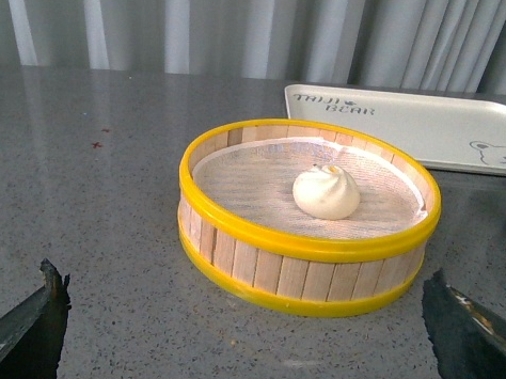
Input: The yellow-rimmed wooden steamer basket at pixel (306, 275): left or right of the hand?
Output: right
Input: How much does the wrist need to advance for the fingertips to be even with the yellow-rimmed wooden steamer basket?
Output: 14.4 centimeters
